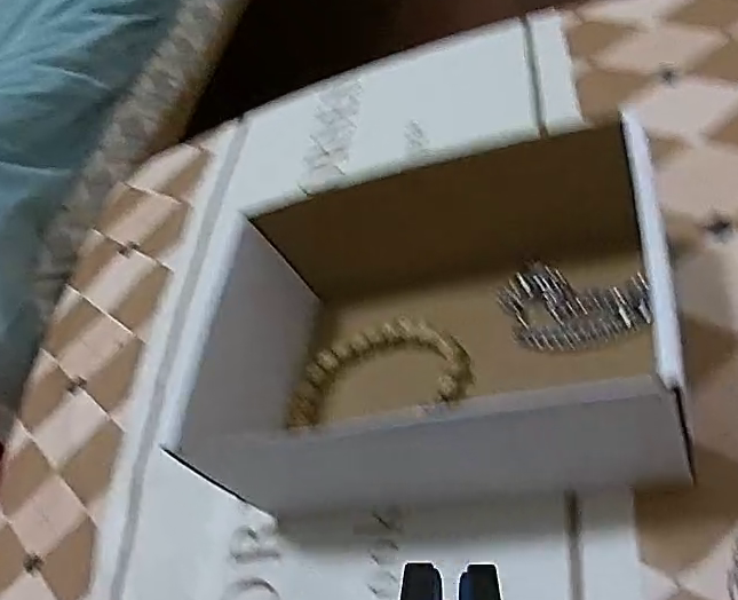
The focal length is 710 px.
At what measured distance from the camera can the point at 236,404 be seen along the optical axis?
0.946 feet

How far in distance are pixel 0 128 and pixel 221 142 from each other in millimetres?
226

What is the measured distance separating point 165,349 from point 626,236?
0.874 ft

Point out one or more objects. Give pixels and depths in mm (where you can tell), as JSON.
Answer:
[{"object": "silver chain bracelet", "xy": [580, 308]}, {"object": "open white box", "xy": [454, 451], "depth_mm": 221}, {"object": "bead bracelet", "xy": [380, 365]}]

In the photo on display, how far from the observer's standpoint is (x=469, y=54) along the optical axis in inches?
17.85

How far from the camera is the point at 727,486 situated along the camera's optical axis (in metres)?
0.213

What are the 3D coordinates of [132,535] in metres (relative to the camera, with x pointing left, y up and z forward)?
(0.124, -0.116, 0.333)

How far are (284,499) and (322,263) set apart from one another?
0.115 metres

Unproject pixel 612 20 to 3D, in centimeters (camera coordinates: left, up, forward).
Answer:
(-14.9, 18.4, 40.8)

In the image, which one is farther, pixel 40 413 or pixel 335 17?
pixel 335 17

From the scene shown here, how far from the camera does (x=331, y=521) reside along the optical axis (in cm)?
28.2

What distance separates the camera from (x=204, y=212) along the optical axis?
0.482 m

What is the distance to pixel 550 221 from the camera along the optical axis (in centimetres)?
29.3

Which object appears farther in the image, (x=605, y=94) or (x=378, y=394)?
(x=605, y=94)

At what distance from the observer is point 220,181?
19.67 inches

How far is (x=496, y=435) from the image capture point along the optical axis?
20.7 centimetres

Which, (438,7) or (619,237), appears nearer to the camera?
(619,237)

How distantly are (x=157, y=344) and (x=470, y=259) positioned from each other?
20.5 centimetres
